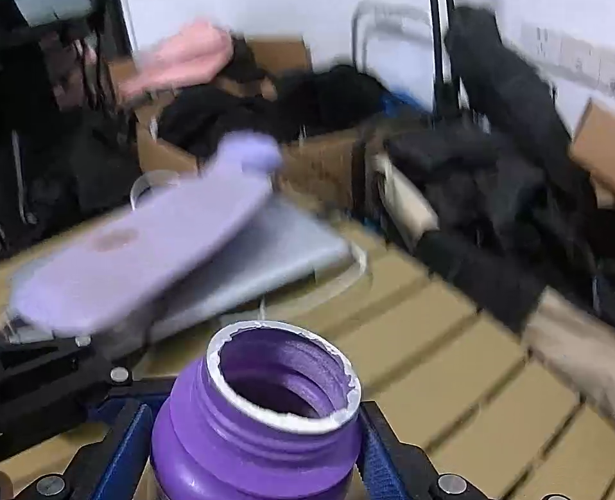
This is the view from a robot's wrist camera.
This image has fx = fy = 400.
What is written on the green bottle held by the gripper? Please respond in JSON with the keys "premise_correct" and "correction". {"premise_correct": false, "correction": "The bottle held by the gripper is purple, not green, and no writing is visible on it."}
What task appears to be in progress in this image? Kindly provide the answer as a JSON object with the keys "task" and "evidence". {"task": "Grasping and handling an open container, although the ultimate goal is not clear", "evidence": "The container is positioned between the two gripper fingers."}
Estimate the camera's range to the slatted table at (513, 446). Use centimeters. 20.3 cm
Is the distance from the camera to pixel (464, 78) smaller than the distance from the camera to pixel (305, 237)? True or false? false
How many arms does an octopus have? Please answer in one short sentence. An octopus has eight arms.
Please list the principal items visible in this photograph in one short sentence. The photograph shows an open purple bottle between gripper fingers, a blurred lavender object, a flat grey object, a slatted surface, cardboard boxes, dark fabric-like items and wall sockets.
